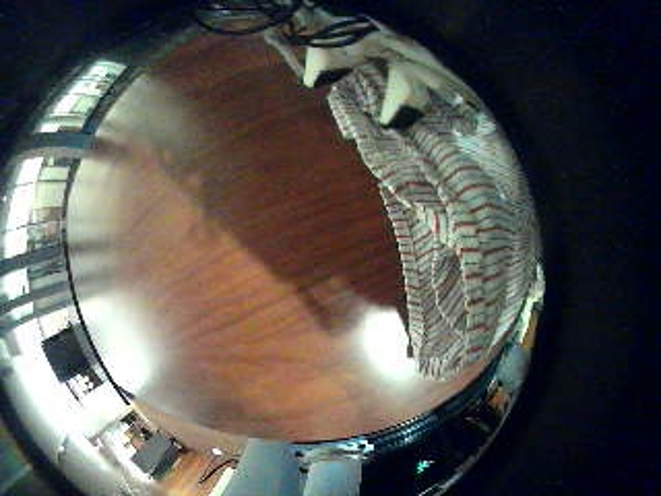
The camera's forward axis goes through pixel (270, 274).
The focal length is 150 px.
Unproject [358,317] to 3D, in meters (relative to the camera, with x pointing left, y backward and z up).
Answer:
(-0.039, -0.061, -0.019)

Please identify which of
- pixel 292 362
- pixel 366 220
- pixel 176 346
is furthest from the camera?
pixel 176 346

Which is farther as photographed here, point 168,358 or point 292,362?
point 168,358

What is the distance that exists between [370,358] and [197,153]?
14.0cm

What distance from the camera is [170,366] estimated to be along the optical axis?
10.9 centimetres

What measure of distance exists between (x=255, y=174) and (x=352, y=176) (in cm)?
4.1

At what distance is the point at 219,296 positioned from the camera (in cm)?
7.7

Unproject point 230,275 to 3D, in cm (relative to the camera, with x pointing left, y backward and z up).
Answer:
(1.9, -7.3, 0.0)

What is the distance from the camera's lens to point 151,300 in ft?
0.315

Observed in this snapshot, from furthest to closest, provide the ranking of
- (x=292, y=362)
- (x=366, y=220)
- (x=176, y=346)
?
(x=176, y=346) → (x=292, y=362) → (x=366, y=220)

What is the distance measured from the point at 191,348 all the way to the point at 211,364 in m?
0.018

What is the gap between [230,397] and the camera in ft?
0.312

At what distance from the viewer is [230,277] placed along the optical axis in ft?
0.241

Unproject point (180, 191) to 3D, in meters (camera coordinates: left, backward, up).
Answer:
(0.049, -0.072, 0.047)

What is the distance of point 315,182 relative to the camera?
55 mm

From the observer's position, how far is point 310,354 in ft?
0.231

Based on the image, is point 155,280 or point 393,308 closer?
point 393,308

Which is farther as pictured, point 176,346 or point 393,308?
point 176,346

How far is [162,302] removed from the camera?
0.092 m

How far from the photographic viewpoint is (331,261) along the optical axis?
60 mm

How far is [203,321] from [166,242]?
0.052m

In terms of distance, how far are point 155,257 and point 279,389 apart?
114 mm

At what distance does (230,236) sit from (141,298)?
0.096 m
